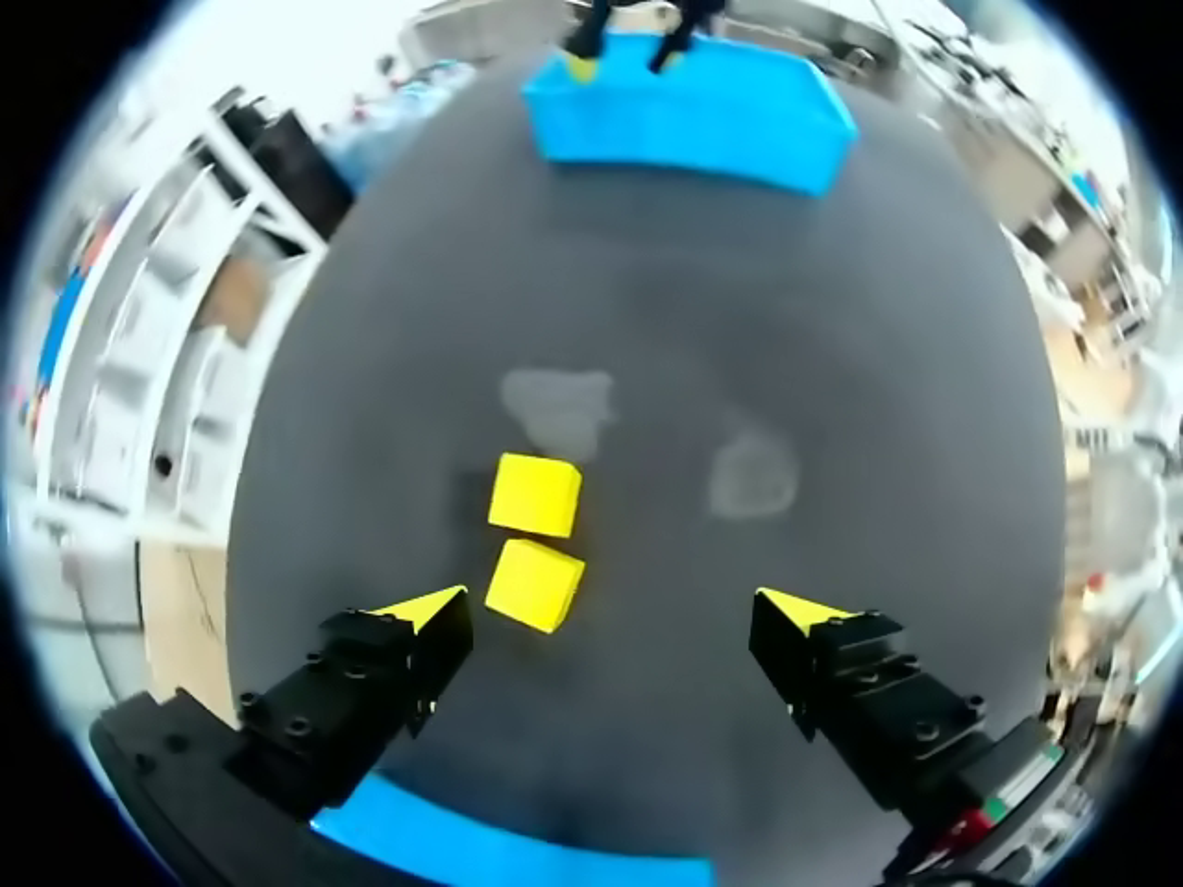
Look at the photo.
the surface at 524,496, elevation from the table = 3 centimeters
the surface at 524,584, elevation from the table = 3 centimeters
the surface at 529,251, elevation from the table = 0 centimeters
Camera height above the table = 18 centimeters
